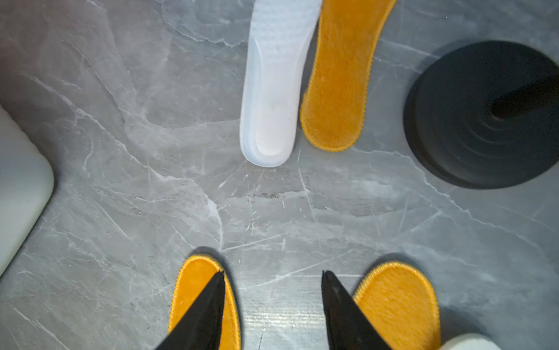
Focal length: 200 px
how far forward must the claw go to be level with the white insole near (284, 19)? 7.3 inches.
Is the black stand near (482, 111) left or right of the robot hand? Right.
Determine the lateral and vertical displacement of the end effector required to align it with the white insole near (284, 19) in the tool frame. 0.4 inches right, 5.0 inches up.
